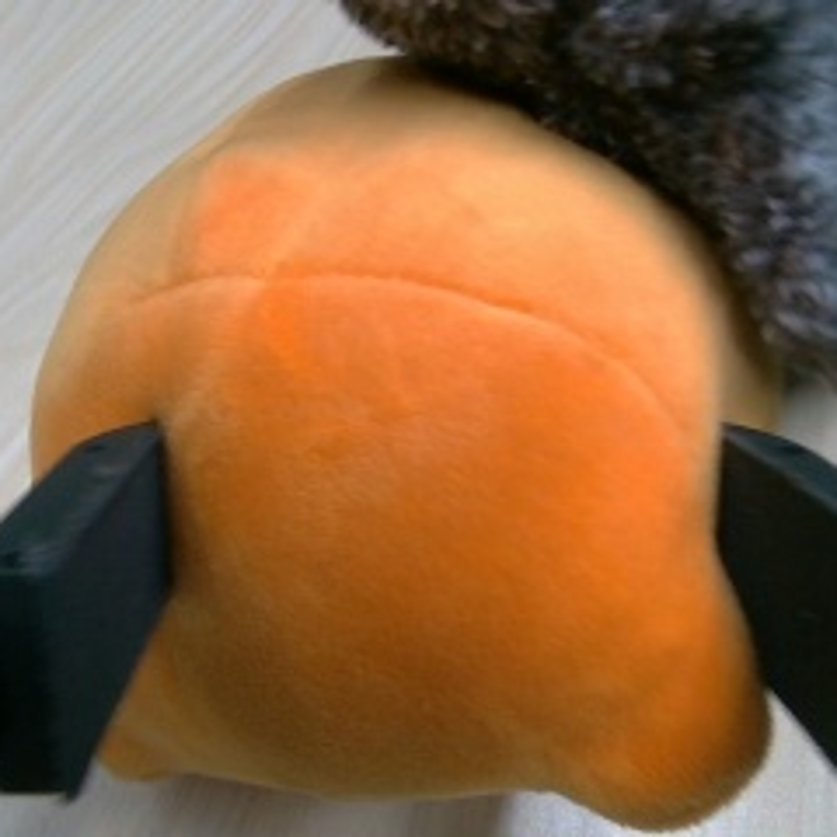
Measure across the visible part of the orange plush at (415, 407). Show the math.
Real size: about 8.4 cm
Opposite edges: (379, 793), (446, 88)
Apparent size = sqrt((446 - 379)^2 + (793 - 88)^2) = 708 px
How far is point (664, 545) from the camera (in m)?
0.075
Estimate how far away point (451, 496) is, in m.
0.073
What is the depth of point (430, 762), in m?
0.078
